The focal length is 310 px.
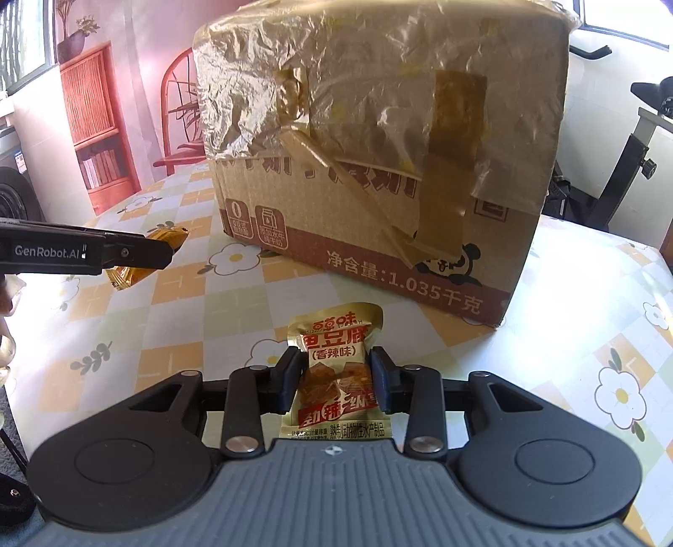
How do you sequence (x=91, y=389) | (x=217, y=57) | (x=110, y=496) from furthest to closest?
(x=217, y=57) → (x=91, y=389) → (x=110, y=496)

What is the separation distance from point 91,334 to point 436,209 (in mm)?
301

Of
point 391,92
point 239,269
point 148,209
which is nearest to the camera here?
point 391,92

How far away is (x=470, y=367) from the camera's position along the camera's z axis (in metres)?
0.19

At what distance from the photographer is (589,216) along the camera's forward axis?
0.69m

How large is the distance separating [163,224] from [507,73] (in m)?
0.41

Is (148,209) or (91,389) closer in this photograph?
(91,389)

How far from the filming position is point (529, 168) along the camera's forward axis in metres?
0.14

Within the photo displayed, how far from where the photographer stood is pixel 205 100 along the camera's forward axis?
0.23 meters

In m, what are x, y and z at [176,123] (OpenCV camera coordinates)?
(-0.464, -0.453, 0.766)

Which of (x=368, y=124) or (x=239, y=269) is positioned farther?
(x=239, y=269)

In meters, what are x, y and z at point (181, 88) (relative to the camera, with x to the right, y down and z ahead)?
(-0.435, -0.537, 0.703)

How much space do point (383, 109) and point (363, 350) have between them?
0.14 metres

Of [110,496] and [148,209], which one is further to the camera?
[148,209]

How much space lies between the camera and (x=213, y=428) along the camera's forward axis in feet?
0.48

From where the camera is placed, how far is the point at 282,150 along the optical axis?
0.22 metres

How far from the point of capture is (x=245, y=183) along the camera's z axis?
26.6 cm

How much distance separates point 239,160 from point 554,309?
302mm

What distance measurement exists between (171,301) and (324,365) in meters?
0.19

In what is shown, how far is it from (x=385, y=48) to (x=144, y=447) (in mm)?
199

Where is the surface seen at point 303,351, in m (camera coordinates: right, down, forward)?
(-0.013, 0.031, 0.129)

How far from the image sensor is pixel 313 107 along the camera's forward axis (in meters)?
0.19

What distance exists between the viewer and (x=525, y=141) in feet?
0.43
